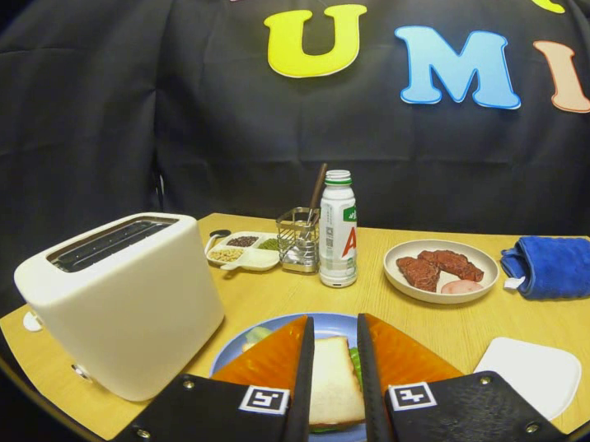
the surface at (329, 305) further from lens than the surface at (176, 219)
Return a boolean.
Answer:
true
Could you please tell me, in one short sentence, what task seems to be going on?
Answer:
The gripper seems to be assembling or handling a sandwich on a plate.
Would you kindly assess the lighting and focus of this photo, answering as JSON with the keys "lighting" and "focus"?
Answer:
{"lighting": "bright enough to see the table clearly", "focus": "mostly sharp"}
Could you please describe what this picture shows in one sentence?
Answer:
A two-fingered gripper is held over a sandwich on a blue plate, on a wooden table with a white toaster, a bottle, a dish of meat-like food and a blue cloth, in front of a dark backdrop with colourful letters.
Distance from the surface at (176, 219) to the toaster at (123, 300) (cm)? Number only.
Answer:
14.0
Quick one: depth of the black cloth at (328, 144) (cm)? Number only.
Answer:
68.9
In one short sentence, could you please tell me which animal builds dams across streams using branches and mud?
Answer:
Beavers build dams across streams using branches and mud.
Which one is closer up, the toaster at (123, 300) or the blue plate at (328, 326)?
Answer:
toaster
